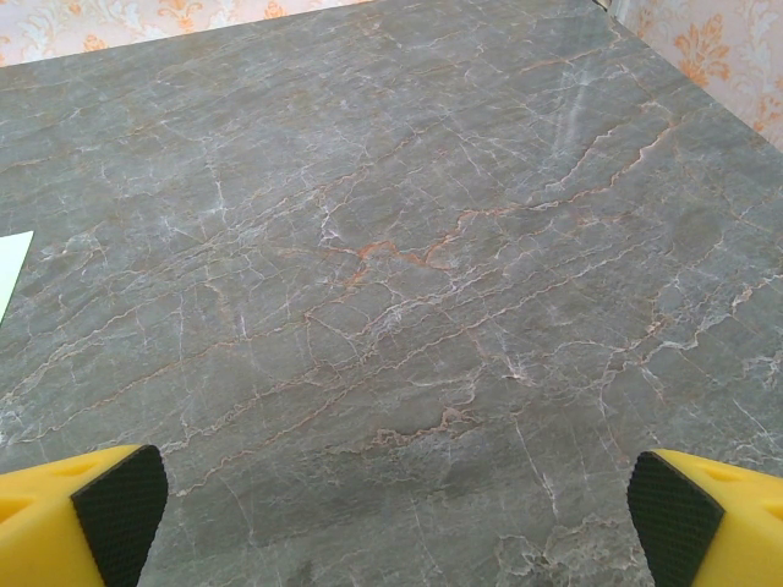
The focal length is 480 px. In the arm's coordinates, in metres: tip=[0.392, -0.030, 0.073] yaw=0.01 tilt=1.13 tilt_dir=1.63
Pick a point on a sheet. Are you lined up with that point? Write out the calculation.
Sheet: at (10, 262)
Where the gripper would land if lowered straight down: (417, 536)
Offset right in the image ≈ -0.188 m
Offset up in the image ≈ 0.118 m
Image right, in the arm's axes = (cos(yaw), sin(yaw)) = (cos(0.01), sin(0.01)) = (1.000, 0.010)
Image up, in the arm's axes = (-sin(yaw), cos(yaw)) = (-0.010, 1.000)
Move = offset right * image right + offset up * image up = -0.188 * (1.000, 0.010) + 0.118 * (-0.010, 1.000) = (-0.189, 0.116) m
Goal = tip + move = (0.392, -0.030) + (-0.189, 0.116) = (0.203, 0.086) m
Distance to move = sqrt((-0.189)^2 + 0.116^2) = 0.222 m
Lined up (within 0.02 m)? 0.222 >= 0.02, so no
